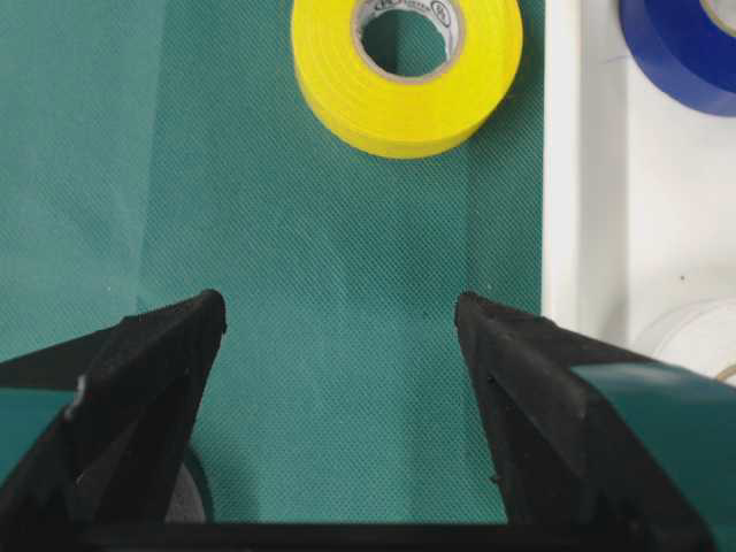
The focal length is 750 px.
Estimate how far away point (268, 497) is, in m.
0.238
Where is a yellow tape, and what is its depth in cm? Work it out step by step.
Pixel: (389, 115)
Opposite edges: (297, 79), (513, 79)
Span in the image = 513 − 297 = 216 px
Physical span ≈ 6.9 cm
Distance from the camera = focal length × physical span ÷ span in the image = 750 × 6.9 ÷ 216 = 24.0 cm
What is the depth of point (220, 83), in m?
0.252
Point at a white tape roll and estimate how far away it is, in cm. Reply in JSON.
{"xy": [694, 338], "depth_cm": 23.1}
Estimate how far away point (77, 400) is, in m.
0.091
